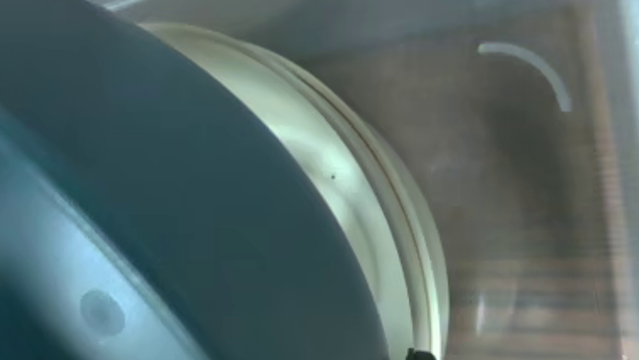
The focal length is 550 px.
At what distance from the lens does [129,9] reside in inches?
6.53

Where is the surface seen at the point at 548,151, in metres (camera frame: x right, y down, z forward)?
(0.080, -0.010, 0.184)

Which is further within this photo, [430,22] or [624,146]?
[430,22]

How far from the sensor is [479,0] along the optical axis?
0.632 feet

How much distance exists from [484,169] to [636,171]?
0.165 ft

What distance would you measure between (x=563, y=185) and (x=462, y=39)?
6.3cm

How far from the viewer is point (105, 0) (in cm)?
16.1

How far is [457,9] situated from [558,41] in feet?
0.125

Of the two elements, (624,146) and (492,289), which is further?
(492,289)

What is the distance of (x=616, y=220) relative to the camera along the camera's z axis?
0.573ft

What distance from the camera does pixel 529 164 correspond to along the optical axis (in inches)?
7.36

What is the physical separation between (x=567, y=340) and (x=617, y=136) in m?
0.073

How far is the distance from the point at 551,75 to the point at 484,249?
0.066 meters

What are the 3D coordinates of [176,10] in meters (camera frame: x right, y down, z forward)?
(-0.043, -0.052, 0.172)

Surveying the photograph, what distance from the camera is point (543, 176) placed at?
0.185 m

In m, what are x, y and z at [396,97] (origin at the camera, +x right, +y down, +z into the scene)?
(0.030, -0.032, 0.209)

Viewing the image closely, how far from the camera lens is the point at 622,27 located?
0.171 meters

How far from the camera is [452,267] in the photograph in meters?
0.203

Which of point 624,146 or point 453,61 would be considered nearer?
point 624,146

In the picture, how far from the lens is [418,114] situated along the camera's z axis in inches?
8.09

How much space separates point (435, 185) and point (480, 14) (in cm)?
6.4
